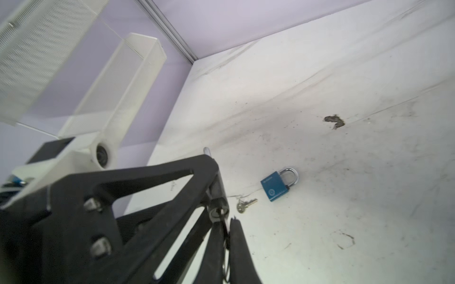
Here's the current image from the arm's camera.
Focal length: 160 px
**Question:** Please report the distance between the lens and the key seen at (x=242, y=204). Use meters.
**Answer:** Approximately 0.30 m

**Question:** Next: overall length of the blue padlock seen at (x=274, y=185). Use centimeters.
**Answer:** Approximately 6 cm

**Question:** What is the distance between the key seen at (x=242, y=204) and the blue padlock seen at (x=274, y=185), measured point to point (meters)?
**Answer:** Approximately 0.07 m

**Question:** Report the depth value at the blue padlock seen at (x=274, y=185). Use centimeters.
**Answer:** Approximately 27 cm

